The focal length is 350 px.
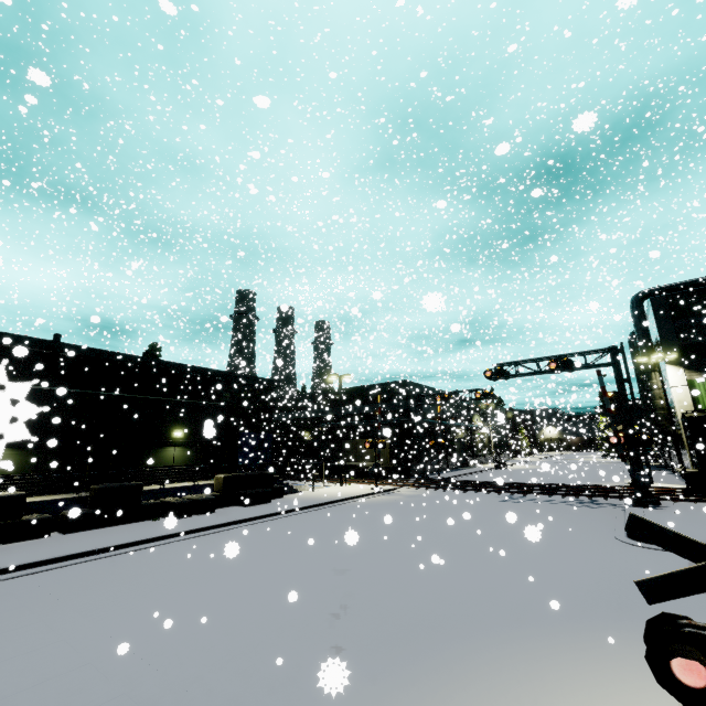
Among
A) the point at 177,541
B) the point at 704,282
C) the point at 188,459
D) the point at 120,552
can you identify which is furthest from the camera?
the point at 704,282

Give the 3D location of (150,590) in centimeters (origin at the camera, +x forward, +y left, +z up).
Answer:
(951, 545, -640)

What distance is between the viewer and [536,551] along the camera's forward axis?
40.6 ft

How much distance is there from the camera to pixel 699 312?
27.6 m

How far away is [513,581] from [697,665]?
8.94 m

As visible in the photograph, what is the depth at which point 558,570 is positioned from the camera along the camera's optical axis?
34.2 ft

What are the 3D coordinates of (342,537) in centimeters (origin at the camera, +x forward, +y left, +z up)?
(1466, 44, -768)

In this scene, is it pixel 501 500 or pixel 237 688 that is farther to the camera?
pixel 501 500

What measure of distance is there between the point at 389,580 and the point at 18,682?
25.5 feet

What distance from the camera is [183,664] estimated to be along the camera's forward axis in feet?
20.4

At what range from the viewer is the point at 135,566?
11.5 m

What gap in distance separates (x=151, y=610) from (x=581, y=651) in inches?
359

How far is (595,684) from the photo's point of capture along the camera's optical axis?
550 cm

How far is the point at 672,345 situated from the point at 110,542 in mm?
38381

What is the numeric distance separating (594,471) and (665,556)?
40000mm

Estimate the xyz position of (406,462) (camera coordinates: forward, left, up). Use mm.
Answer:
(39719, -6020, -12350)

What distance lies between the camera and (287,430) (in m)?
52.2

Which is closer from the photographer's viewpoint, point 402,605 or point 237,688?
point 237,688

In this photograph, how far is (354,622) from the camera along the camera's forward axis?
299 inches

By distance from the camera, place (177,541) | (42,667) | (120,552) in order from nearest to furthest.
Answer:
(42,667)
(120,552)
(177,541)

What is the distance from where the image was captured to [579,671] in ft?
19.1

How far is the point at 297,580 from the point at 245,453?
2731 cm

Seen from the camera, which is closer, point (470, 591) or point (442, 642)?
point (442, 642)
